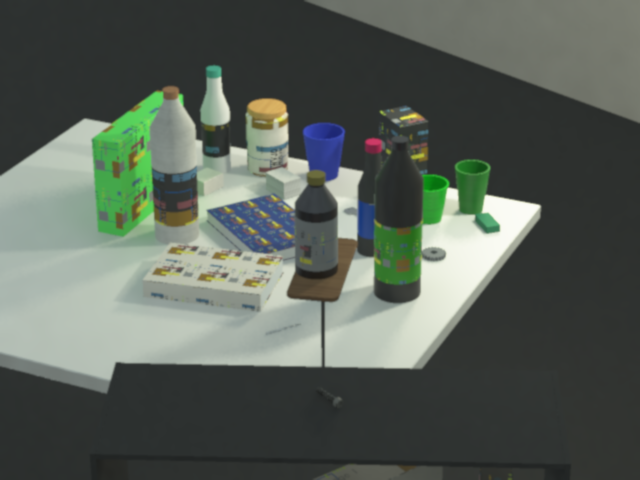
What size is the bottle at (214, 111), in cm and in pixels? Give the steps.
Real span ~ 22.7 cm
Edge pixels: (213, 66), (216, 170)
Span in pixels = sqrt((216 - 213)**2 + (170 - 66)**2) = 104 px
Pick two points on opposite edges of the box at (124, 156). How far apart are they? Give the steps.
Real span ~ 24.6 cm
Edge pixels: (118, 235), (128, 112)
Span in pixels = sqrt((128 - 118)**2 + (235 - 112)**2) = 123 px
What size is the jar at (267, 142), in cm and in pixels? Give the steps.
Real span ~ 15.2 cm
Edge pixels: (267, 99), (267, 171)
Span in pixels = 171 - 99 = 72 px
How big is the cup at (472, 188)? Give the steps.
Real span ~ 11.1 cm
Edge pixels: (472, 160), (472, 214)
Span in pixels = 214 - 160 = 54 px
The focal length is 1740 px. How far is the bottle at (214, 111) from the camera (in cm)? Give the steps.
Depth = focal length * real span / span in pixels = 1740 * 22.7 / 104 = 379.8 cm
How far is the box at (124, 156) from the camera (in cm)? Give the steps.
Depth = focal length * real span / span in pixels = 1740 * 24.6 / 123 = 348.0 cm
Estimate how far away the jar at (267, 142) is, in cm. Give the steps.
Depth = focal length * real span / span in pixels = 1740 * 15.2 / 72 = 367.3 cm
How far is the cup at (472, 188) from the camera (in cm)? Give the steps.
Depth = focal length * real span / span in pixels = 1740 * 11.1 / 54 = 357.7 cm
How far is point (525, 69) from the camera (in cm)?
631.4
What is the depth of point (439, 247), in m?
3.379
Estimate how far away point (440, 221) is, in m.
3.497
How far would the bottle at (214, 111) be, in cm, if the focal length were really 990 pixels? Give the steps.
Depth = focal length * real span / span in pixels = 990 * 22.7 / 104 = 216.1 cm
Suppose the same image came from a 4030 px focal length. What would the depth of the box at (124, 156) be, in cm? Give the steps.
Depth = focal length * real span / span in pixels = 4030 * 24.6 / 123 = 806.0 cm
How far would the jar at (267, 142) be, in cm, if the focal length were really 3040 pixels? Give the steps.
Depth = focal length * real span / span in pixels = 3040 * 15.2 / 72 = 641.8 cm
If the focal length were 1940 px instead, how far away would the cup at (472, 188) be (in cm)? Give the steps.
Depth = focal length * real span / span in pixels = 1940 * 11.1 / 54 = 398.8 cm
